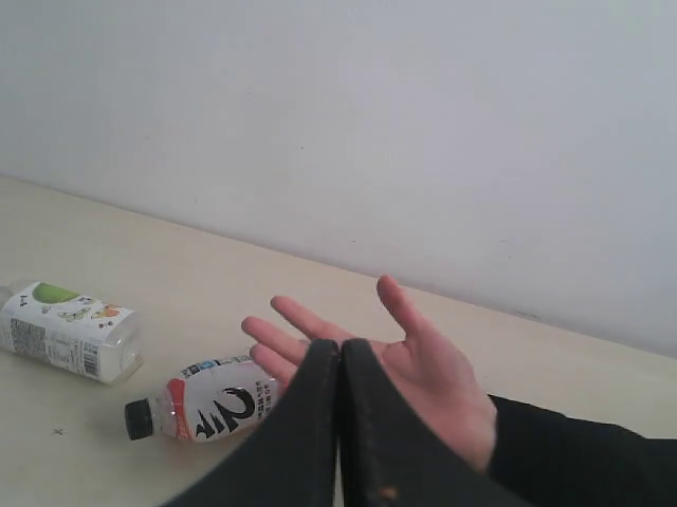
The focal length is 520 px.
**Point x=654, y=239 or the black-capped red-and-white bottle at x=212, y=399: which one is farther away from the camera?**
Point x=654, y=239

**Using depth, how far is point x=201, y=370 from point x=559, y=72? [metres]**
0.484 m

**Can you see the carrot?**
No

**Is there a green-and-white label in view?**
Yes

